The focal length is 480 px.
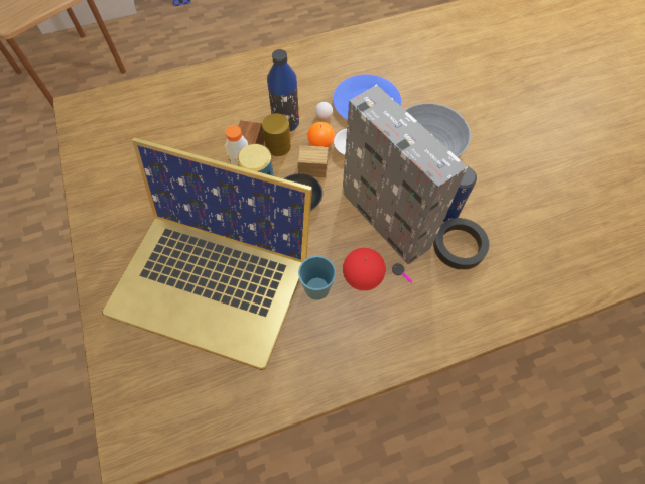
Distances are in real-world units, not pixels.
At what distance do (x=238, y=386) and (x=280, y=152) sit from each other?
0.508 m

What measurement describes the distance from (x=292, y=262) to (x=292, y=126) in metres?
0.343

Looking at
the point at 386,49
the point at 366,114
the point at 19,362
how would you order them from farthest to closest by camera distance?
the point at 19,362 → the point at 386,49 → the point at 366,114

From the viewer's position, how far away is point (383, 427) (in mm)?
1685

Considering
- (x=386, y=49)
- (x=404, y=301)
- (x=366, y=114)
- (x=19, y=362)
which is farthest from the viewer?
(x=19, y=362)

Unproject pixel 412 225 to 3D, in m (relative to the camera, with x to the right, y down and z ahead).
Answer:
(0.159, -0.029, 0.839)

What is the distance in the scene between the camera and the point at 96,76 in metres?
2.467

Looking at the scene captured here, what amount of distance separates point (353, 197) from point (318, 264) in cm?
18.0

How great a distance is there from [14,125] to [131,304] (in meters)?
1.938

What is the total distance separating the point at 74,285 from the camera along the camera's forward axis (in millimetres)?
1928

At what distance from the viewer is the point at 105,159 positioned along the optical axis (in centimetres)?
106.6

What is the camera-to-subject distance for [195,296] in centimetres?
90.4

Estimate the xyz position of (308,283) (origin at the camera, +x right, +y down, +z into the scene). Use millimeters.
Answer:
(-26, 81, 925)

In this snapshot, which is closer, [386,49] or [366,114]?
[366,114]

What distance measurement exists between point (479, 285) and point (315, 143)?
45.5 centimetres

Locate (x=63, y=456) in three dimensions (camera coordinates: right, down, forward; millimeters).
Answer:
(-888, 736, 1638)

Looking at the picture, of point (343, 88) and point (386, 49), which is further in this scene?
point (386, 49)

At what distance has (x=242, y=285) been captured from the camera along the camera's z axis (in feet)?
2.996

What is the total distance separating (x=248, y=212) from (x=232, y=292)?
6.26 inches

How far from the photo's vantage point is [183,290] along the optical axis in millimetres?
909

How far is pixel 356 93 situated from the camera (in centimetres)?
115.6

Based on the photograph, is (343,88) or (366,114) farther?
(343,88)

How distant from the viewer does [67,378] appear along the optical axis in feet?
5.769
